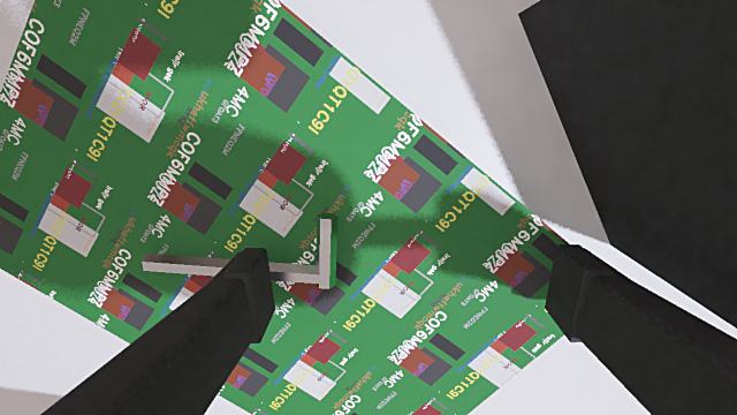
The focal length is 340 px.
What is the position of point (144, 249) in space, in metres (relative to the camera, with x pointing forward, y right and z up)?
(0.122, -0.081, -0.015)

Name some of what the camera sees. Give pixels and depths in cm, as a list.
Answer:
- book [258,168]: 11.1 cm
- hex key [276,270]: 11.6 cm

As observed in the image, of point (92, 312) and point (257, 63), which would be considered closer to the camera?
point (257, 63)

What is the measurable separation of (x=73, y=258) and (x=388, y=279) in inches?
4.61

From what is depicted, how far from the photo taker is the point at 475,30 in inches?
4.29

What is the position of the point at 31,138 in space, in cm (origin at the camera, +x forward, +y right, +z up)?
(11.1, -11.1, 2.3)

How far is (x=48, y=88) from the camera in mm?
105

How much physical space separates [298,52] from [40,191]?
10.3 centimetres

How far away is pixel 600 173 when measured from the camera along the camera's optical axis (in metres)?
0.109

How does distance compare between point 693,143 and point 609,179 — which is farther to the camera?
point 609,179

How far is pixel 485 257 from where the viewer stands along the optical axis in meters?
0.118

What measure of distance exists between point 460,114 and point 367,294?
0.073 m

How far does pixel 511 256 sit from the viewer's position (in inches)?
4.62

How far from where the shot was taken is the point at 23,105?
0.107 meters

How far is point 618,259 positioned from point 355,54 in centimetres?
12.8

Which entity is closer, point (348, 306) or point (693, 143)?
point (693, 143)

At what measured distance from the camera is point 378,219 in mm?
115

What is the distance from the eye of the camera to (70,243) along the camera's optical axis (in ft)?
0.402
